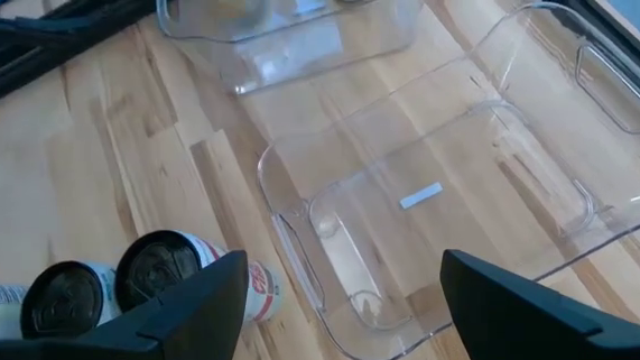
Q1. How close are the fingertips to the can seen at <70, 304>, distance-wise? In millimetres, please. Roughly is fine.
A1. 187

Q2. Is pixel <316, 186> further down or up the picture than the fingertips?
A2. up

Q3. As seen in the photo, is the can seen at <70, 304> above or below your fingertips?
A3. below

